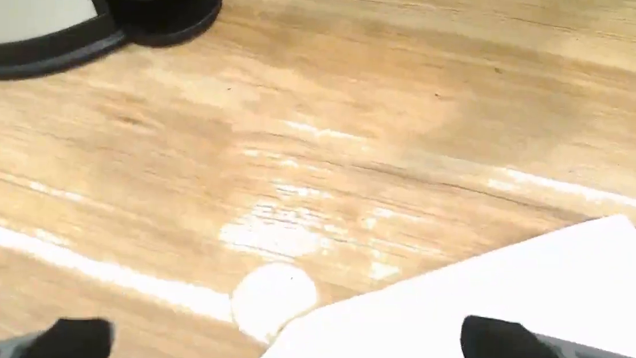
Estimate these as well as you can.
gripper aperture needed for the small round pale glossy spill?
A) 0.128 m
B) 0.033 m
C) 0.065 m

B) 0.033 m

